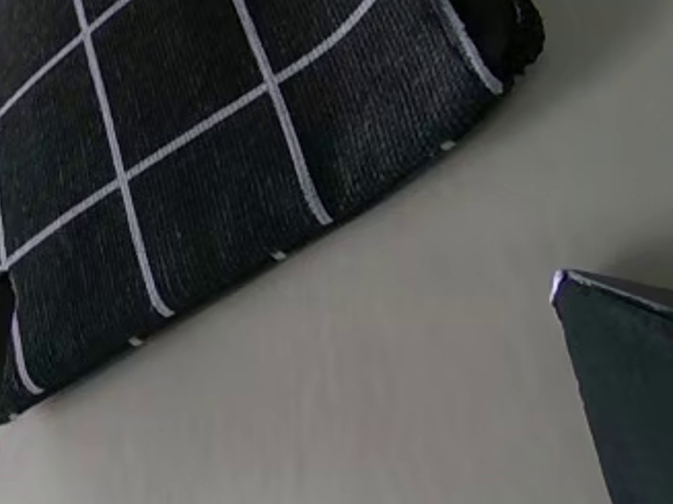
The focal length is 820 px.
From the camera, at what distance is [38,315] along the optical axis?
6.06 inches

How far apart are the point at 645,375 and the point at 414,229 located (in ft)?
0.152

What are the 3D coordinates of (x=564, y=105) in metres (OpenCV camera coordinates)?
(0.031, -0.020, 0.119)

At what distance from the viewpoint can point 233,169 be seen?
14.0cm

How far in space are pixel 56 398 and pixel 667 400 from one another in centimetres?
12.0

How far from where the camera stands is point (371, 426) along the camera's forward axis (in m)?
0.122

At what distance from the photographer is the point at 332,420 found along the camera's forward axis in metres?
0.125

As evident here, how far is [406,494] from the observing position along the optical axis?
0.116 metres

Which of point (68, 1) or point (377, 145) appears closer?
point (377, 145)

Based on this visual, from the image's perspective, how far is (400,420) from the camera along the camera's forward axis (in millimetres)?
120

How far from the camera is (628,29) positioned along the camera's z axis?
119 millimetres

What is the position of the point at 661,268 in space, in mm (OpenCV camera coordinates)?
(40, 2, 108)

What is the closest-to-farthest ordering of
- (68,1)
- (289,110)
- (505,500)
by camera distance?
(505,500) → (289,110) → (68,1)

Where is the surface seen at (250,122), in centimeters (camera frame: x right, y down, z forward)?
(-1.5, -2.2, 14.0)

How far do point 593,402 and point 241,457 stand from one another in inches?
2.33

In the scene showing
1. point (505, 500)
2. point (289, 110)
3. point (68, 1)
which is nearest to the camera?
point (505, 500)

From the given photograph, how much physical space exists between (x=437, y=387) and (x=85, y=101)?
0.094m

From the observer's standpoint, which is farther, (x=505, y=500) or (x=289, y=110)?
(x=289, y=110)

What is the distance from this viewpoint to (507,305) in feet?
0.380

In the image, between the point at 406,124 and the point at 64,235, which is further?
the point at 64,235

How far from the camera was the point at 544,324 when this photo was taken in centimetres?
11.3

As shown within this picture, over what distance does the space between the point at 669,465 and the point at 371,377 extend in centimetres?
4.8

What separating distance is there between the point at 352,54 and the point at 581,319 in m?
0.057
